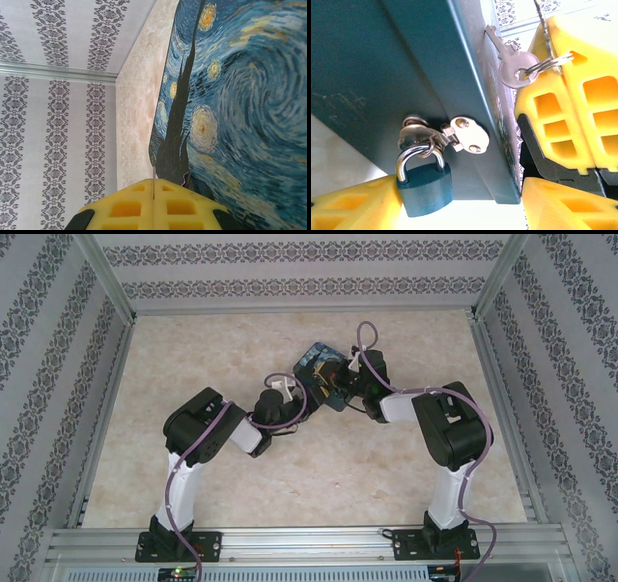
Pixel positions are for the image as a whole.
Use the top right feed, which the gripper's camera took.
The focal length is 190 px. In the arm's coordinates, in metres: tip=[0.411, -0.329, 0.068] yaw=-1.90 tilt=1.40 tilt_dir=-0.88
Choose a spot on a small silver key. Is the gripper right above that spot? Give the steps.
Small silver key: pixel (512, 67)
Going straight down, the gripper lands at: (462, 185)
Gap right in the picture ≈ -0.041 m (as if seen from straight overhead; perspective puts the point's pixel right of the landing spot)
Gap up in the picture ≈ 0.031 m
Picture right, in the arm's axes = (cos(yaw), sin(yaw)) = (cos(-1.90), sin(-1.90)) = (-0.323, -0.946)
Picture up, in the arm's axes = (-sin(yaw), cos(yaw)) = (0.946, -0.323)
Move = gap right × picture right + gap up × picture up = -0.041 × (-0.323, -0.946) + 0.031 × (0.946, -0.323) = (0.043, 0.029) m
Goal = tip + move = (0.411, -0.329) + (0.043, 0.029) = (0.454, -0.300) m
Length of the move = √(0.043² + 0.029²) = 0.052 m
Lined up (within 0.02 m)? 0.052 ≥ 0.02, so no
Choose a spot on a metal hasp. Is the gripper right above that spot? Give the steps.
Metal hasp: pixel (467, 136)
Going straight down, the gripper lands at: (462, 185)
Gap right in the picture ≈ -0.030 m (as if seen from straight overhead; perspective puts the point's pixel right of the landing spot)
Gap up in the picture ≈ 0.012 m
Picture right, in the arm's axes = (cos(yaw), sin(yaw)) = (cos(-1.90), sin(-1.90)) = (-0.323, -0.946)
Picture up, in the arm's axes = (-sin(yaw), cos(yaw)) = (0.946, -0.323)
Move = gap right × picture right + gap up × picture up = -0.030 × (-0.323, -0.946) + 0.012 × (0.946, -0.323) = (0.021, 0.025) m
Goal = tip + move = (0.411, -0.329) + (0.021, 0.025) = (0.432, -0.304) m
Length of the move = √(0.021² + 0.025²) = 0.033 m
Lined up (within 0.02 m)? 0.033 ≥ 0.02, so no
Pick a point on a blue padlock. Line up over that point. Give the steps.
Blue padlock: pixel (424, 187)
Going straight down, the gripper lands at: (462, 185)
Gap right in the picture ≈ -0.019 m
Gap up in the picture ≈ -0.003 m
Picture right, in the arm's axes = (cos(yaw), sin(yaw)) = (cos(-1.90), sin(-1.90)) = (-0.323, -0.946)
Picture up, in the arm's axes = (-sin(yaw), cos(yaw)) = (0.946, -0.323)
Move = gap right × picture right + gap up × picture up = -0.019 × (-0.323, -0.946) + (-0.003) × (0.946, -0.323) = (0.003, 0.019) m
Goal = tip + move = (0.411, -0.329) + (0.003, 0.019) = (0.414, -0.310) m
Length of the move = √(0.003² + 0.019²) = 0.019 m
Lined up before the move (within 0.02 m)? 0.019 < 0.02, so yes
